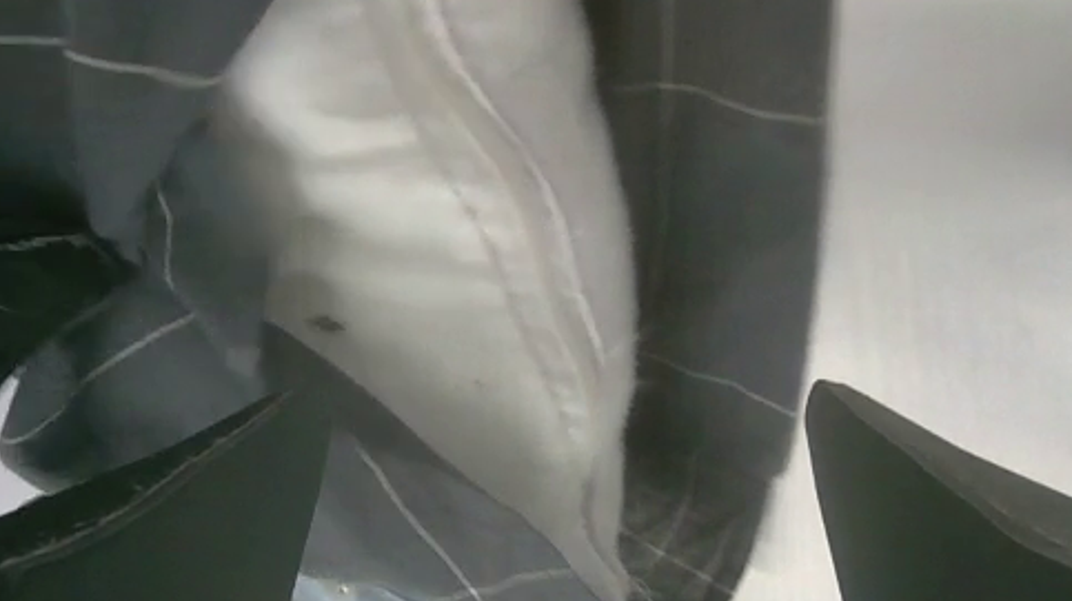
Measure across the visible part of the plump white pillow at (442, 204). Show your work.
Real span ≈ 8.4 cm
Endpoints: (245, 237), (617, 176)
Span in the image = √((617 - 245)² + (237 - 176)²) = 377 px
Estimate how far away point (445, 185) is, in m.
0.17
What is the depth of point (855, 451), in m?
0.13
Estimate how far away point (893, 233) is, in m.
0.22
